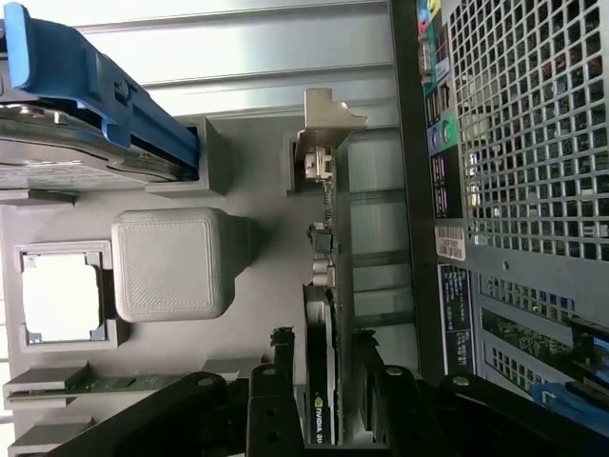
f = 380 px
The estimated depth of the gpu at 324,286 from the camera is 7 inches.
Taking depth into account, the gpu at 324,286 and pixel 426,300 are 4 inches apart.
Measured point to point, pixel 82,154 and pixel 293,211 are 5 inches apart.
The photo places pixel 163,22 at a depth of 9 inches.
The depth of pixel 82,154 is 5 inches.
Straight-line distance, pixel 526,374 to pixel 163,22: 11 inches.
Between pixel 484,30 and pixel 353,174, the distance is 4 inches.
